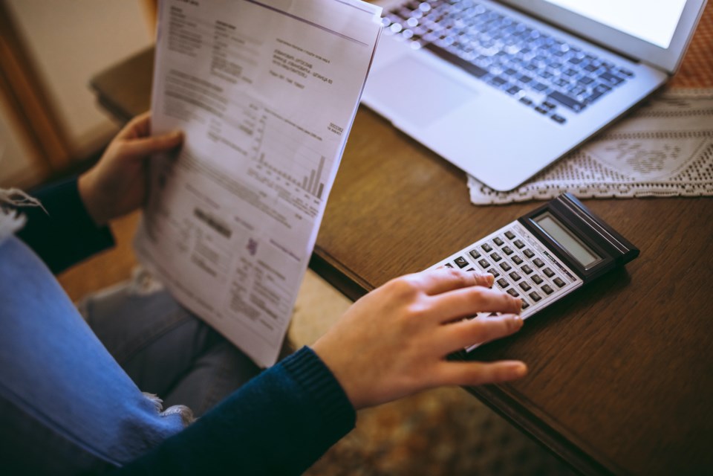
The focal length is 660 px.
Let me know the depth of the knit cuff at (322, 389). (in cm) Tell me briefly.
Estimated at 45.6 cm.
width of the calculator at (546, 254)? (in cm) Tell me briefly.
Around 7.1 cm across.
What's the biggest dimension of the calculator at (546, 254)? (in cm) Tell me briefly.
Estimated 15.1 cm.
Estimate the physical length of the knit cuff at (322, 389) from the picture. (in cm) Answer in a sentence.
I'd guess 6.5 cm.
